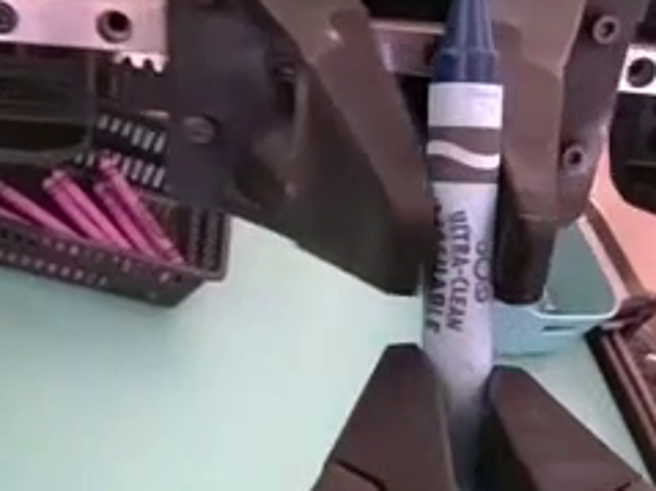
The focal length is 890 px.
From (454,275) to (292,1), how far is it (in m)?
0.066

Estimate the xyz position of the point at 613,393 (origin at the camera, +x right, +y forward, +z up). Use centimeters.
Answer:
(20.1, 61.6, -10.4)

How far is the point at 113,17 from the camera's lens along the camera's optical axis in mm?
191

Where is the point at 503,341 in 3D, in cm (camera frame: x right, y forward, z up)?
(11.8, 59.2, -6.4)

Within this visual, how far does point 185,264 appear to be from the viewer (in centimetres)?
48.4

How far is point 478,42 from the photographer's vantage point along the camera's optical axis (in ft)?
0.369

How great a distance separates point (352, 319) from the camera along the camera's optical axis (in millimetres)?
571

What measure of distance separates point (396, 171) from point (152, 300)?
39.8 centimetres

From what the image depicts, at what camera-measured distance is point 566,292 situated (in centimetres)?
62.4

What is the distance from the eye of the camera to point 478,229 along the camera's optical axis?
0.107 meters

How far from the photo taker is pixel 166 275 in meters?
0.487

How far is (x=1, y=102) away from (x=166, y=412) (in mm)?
292

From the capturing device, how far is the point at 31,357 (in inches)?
17.96

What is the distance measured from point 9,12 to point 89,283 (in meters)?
0.317

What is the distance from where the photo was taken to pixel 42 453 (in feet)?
1.398

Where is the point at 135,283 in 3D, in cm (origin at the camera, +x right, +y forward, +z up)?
(-10.4, 49.3, -2.1)
